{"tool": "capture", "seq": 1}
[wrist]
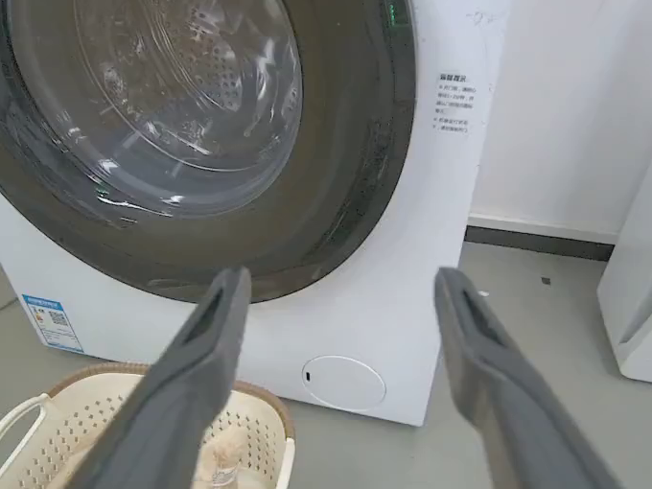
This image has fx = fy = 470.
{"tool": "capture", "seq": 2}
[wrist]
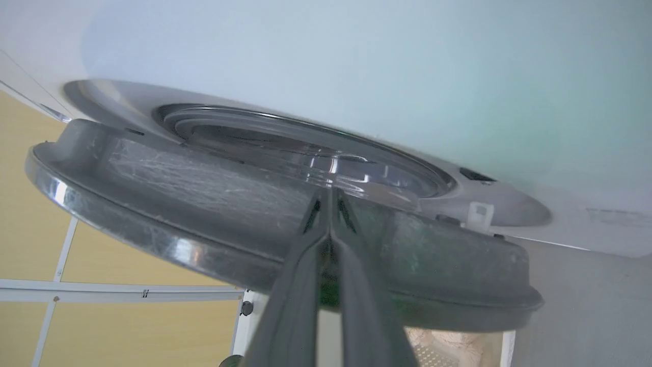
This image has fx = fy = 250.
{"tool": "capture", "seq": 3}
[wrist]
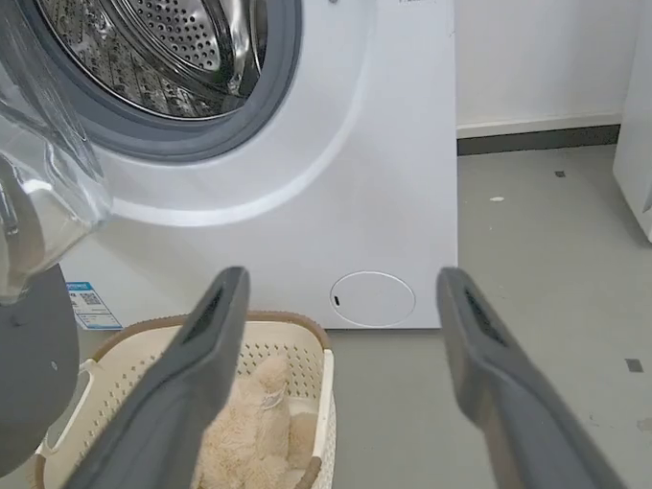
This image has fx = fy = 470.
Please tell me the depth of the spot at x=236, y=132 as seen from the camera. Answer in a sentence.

Its depth is about 522 millimeters.

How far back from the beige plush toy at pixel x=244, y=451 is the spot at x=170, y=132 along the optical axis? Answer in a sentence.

The spot at x=170, y=132 sits 77 millimeters further back.

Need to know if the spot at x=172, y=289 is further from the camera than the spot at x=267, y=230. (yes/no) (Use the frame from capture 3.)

yes

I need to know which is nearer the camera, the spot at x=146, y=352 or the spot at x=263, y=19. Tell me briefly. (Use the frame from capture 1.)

The spot at x=263, y=19, it seems.

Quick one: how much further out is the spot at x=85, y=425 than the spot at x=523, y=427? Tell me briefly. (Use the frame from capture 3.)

456 millimeters farther.

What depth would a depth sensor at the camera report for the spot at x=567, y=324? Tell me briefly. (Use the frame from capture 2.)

Somewhere near 433 millimeters.

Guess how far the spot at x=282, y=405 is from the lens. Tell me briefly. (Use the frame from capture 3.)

Somewhere near 526 millimeters.

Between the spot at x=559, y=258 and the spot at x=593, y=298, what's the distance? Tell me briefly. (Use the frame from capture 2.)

~81 millimeters

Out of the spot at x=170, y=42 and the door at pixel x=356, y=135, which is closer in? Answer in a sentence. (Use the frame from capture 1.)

That would be the door at pixel x=356, y=135.

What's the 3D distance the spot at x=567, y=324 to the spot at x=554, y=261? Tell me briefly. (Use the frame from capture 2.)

Roughly 113 millimeters.

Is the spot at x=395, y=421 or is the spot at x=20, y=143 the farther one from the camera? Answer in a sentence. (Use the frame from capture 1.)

The spot at x=395, y=421, it's more distant.

